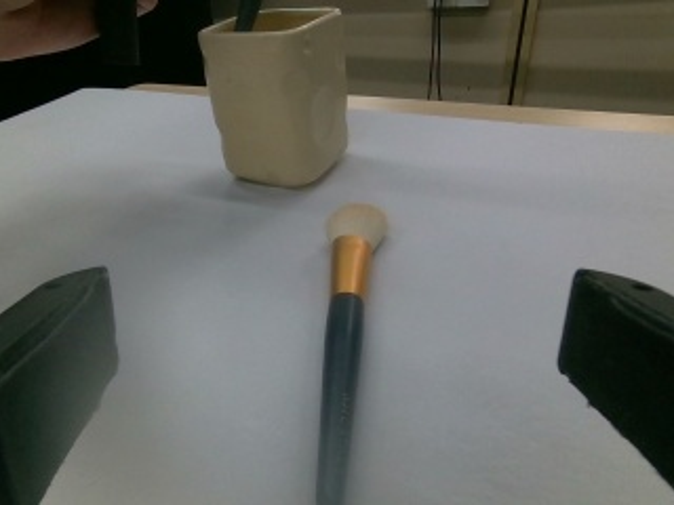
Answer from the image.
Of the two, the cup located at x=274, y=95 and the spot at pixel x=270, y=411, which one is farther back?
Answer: cup located at x=274, y=95
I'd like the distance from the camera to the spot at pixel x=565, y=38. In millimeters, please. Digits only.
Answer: 1308
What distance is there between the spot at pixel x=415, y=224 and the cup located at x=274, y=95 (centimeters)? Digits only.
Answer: 12.1
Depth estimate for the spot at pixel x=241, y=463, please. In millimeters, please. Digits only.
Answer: 167
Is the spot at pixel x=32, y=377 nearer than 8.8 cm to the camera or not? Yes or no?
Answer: Yes
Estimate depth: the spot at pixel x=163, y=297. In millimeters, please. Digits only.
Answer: 247
